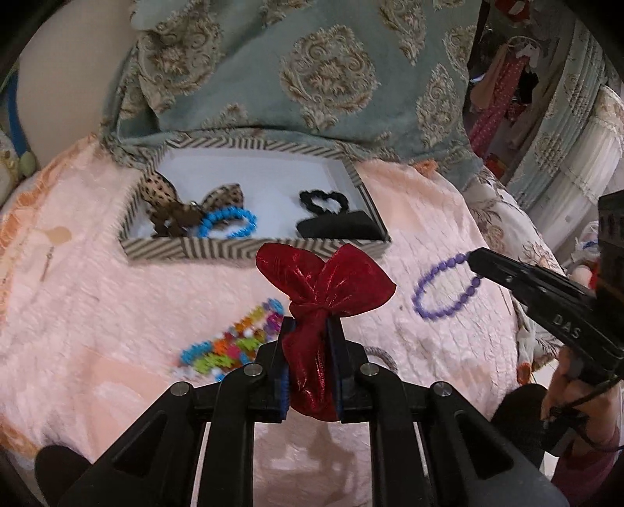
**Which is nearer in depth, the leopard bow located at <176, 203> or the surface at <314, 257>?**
the surface at <314, 257>

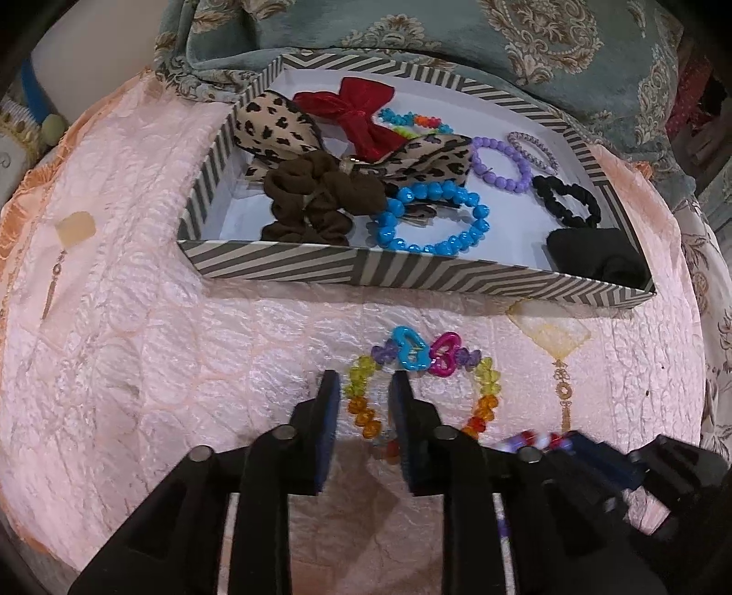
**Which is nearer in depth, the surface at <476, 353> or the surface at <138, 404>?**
the surface at <138, 404>

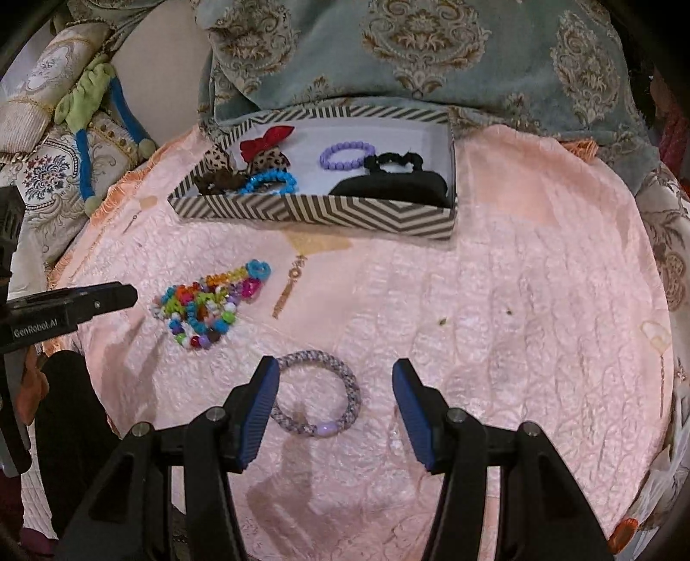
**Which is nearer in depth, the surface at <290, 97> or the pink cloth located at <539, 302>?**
the pink cloth located at <539, 302>

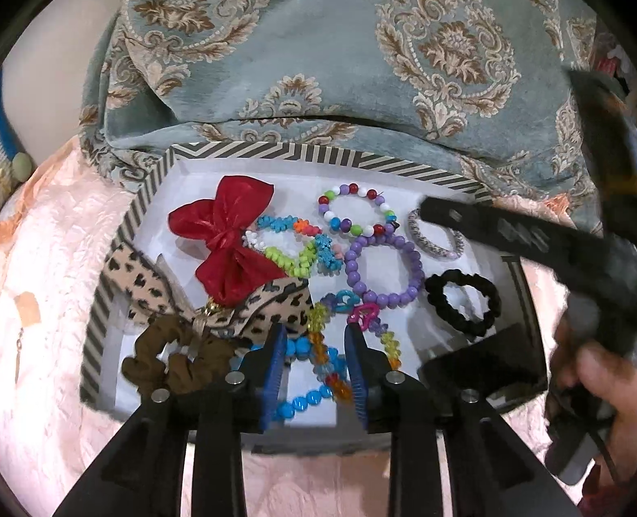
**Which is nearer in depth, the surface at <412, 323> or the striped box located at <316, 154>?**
the surface at <412, 323>

